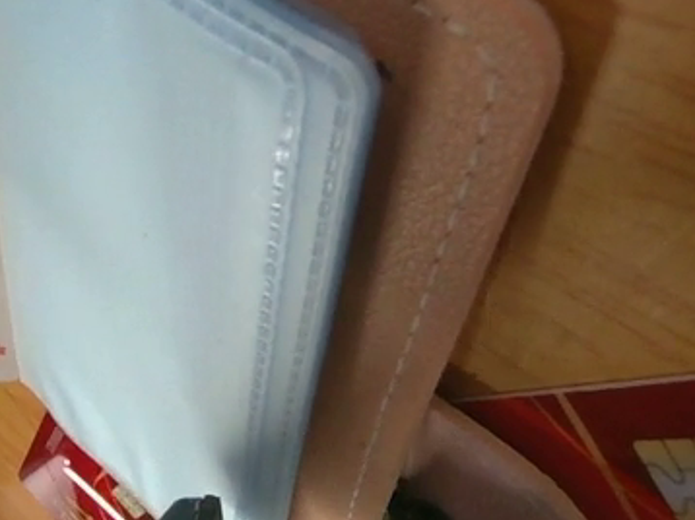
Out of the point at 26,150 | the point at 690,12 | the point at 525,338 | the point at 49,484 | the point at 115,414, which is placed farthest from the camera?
the point at 49,484

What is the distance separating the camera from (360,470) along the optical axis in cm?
8.9

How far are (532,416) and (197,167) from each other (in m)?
0.039

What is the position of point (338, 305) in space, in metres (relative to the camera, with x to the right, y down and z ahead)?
(-0.001, 0.004, 0.074)

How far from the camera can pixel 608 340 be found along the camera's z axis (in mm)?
62

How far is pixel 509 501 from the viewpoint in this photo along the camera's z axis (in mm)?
77

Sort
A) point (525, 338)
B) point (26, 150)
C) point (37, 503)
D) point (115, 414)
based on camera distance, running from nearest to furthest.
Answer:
1. point (525, 338)
2. point (26, 150)
3. point (115, 414)
4. point (37, 503)

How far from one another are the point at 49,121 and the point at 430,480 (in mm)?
59

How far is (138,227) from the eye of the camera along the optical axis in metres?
0.083

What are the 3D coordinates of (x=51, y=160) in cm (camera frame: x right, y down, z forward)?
(-3.5, -1.2, 8.9)

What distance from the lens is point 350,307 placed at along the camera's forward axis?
74 mm

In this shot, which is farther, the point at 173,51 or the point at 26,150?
the point at 26,150

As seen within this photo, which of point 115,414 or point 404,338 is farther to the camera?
point 115,414

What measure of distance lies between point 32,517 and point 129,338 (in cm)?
18.4

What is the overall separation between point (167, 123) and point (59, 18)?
0.016 meters

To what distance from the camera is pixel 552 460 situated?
73mm

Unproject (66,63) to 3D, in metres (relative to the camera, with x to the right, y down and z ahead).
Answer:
(-0.029, -0.020, 0.076)

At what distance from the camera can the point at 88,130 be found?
0.080m

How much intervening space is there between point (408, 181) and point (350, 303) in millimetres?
16

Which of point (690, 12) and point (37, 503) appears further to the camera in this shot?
point (37, 503)

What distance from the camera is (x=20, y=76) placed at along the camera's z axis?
3.28 inches

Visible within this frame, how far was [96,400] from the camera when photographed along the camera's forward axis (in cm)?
12.1

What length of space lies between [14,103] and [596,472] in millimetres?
75
